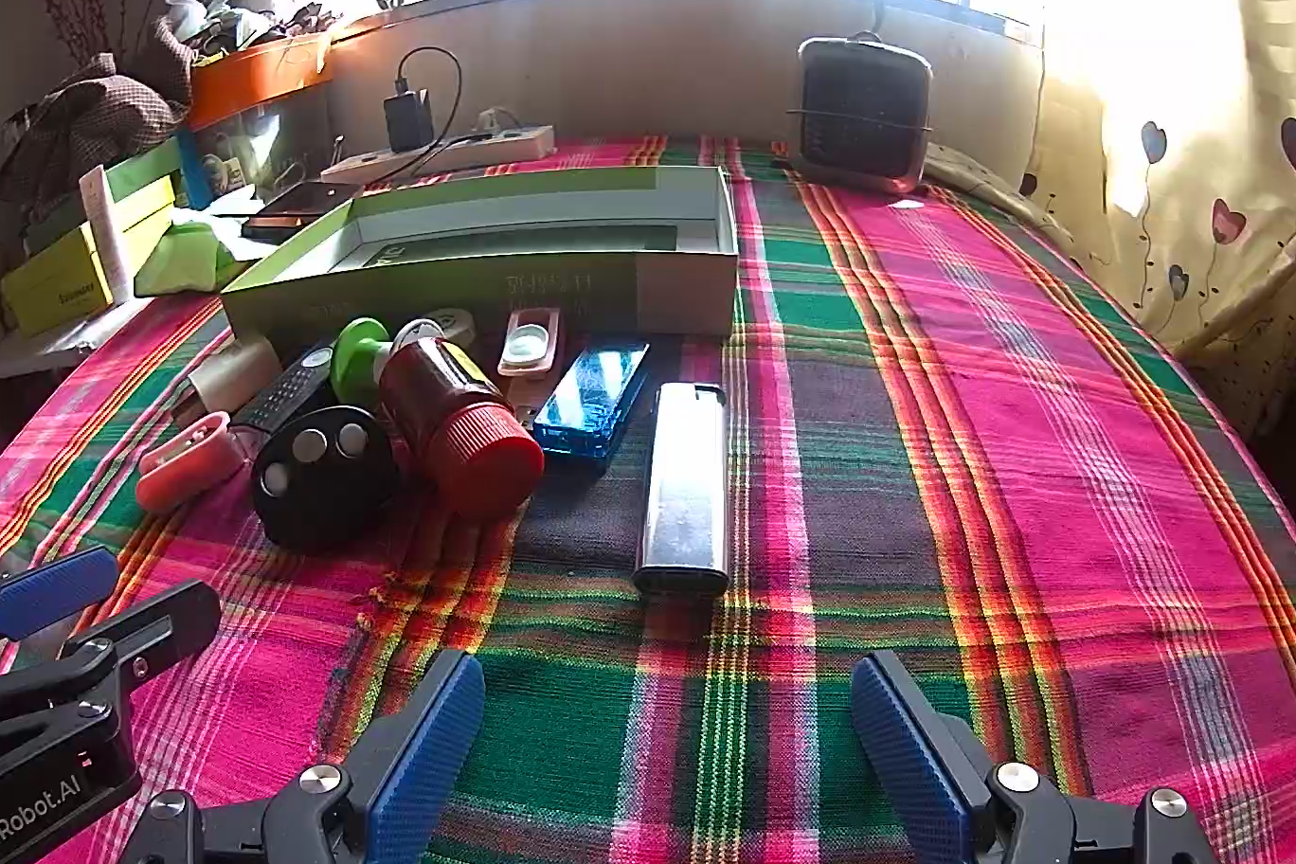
1. Which side of centre, right or left, is the only one the pink case near <184, 460> is absent from?
right
2. With x increasing toward the image's left edge, which of the green spool or the blue lighter near <596, 399> has the smaller x?
the blue lighter
3. If you number the objects in this photo along a horizontal line so that the red-capped bottle near <459, 423> gets a larger number than the silver lighter near <686, 489>, do you start counting from the right or left?
right
4. Suppose the image is rotated so its left edge becomes the top edge. Would the black round remote be above or below the silver lighter near <686, 489>?
above
5. If this picture were projected onto a translucent screen, which side would the green spool be on for someone watching from behind it: left or right?
right
